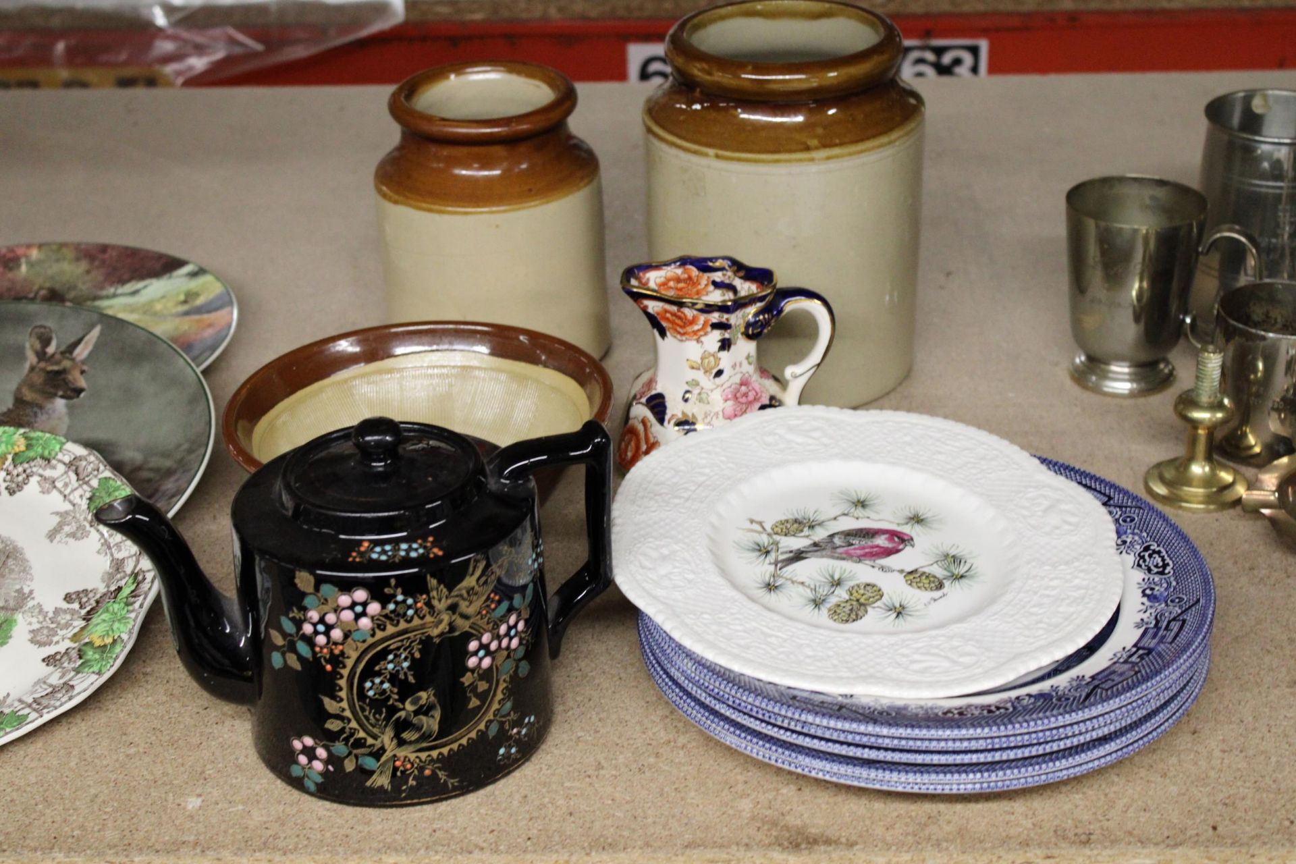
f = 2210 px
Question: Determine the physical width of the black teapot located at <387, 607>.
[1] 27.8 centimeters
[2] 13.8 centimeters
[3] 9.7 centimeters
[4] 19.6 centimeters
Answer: [4]

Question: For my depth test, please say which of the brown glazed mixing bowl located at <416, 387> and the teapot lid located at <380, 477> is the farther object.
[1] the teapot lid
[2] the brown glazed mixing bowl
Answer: [2]

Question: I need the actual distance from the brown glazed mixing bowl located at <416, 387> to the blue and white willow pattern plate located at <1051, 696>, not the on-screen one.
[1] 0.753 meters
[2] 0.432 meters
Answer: [2]

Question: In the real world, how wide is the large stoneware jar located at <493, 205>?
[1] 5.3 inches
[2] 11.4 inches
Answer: [1]

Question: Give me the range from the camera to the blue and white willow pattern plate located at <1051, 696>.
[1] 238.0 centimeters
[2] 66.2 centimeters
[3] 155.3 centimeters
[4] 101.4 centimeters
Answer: [4]

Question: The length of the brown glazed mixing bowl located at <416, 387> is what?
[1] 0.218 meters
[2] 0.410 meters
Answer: [1]

